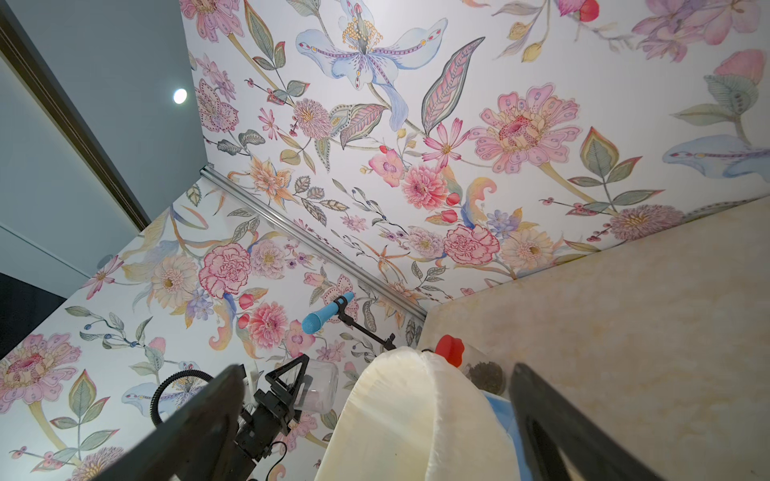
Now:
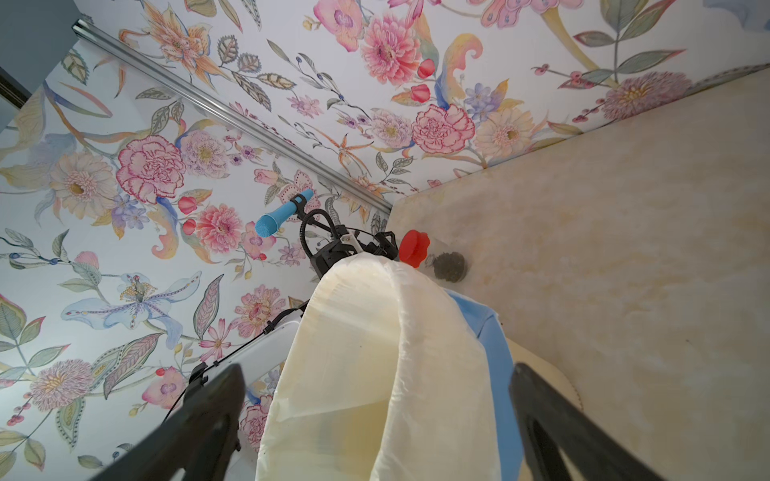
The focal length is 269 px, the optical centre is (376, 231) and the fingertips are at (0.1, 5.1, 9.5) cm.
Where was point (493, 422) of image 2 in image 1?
out of view
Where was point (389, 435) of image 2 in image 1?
out of view
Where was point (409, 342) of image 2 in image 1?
[442, 419]
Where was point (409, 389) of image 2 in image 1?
[443, 461]
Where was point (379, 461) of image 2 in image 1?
out of view
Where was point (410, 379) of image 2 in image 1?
[443, 452]
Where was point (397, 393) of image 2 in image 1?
[432, 464]
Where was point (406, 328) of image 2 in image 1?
[439, 406]
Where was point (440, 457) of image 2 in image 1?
out of view
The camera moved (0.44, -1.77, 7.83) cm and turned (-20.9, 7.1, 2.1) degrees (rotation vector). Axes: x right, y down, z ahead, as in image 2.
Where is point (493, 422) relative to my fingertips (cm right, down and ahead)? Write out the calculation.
Match in image 1: out of view, so can't triangulate
Depth by eye ≈ 18.7 cm
Right of the camera ≈ 8.2 cm
Down from the camera ≈ 12.4 cm
From the fingertips = (right, down, depth) − fingertips = (8.2, 12.4, 18.7) − (0.1, 5.1, 9.5) = (8.1, 7.3, 9.2) cm
Between the fingers? no
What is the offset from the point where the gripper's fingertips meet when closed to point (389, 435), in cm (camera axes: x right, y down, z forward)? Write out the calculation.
Match in image 1: out of view, so can't triangulate
Depth by eye ≈ 16.4 cm
Right of the camera ≈ 0.8 cm
Down from the camera ≈ 11.7 cm
From the fingertips = (right, down, depth) − fingertips = (0.8, 11.7, 16.4) − (0.1, 5.1, 9.5) = (0.7, 6.6, 6.9) cm
Between the fingers? no
